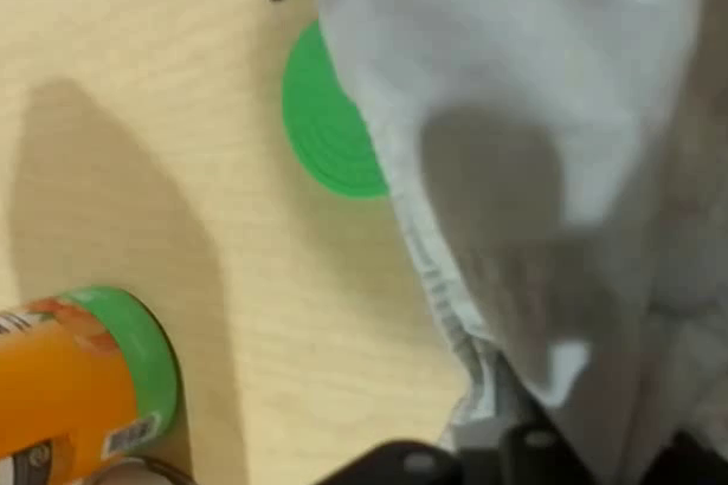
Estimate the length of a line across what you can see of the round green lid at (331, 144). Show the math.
Actual span ≈ 6.1 cm
Edge pixels: (290, 52), (356, 197)
Span in pixels = √((356 − 290)² + (197 − 52)²) = 159 px
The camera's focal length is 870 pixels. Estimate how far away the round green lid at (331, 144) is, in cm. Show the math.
Depth = focal length × actual span / span in pixels = 870 × 6.1 / 159 = 33.4 cm
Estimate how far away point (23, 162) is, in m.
0.475
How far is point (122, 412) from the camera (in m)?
0.419
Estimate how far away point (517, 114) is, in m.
0.128
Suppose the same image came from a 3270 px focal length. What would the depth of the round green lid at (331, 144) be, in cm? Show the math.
Depth = focal length × actual span / span in pixels = 3270 × 6.1 / 159 = 125.5 cm
